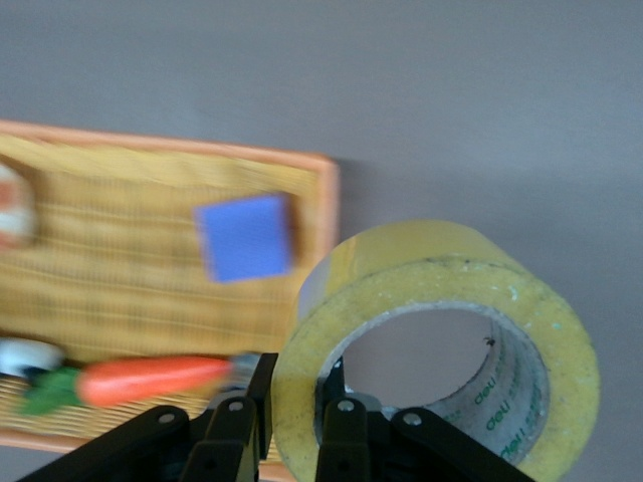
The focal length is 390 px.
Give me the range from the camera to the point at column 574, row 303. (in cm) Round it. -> The z-distance from the camera to the point at column 574, row 303 is 36cm.
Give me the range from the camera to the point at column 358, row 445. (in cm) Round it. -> The z-distance from the camera to the point at column 358, row 445 is 9cm.
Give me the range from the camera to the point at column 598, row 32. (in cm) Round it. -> The z-distance from the camera to the point at column 598, row 32 is 32cm.
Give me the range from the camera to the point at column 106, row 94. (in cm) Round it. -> The z-distance from the camera to the point at column 106, row 94 is 34cm.
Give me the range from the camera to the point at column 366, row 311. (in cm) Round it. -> The z-distance from the camera to the point at column 366, row 311 is 12cm.
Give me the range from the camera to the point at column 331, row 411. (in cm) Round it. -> The z-distance from the camera to the point at column 331, row 411 is 12cm.
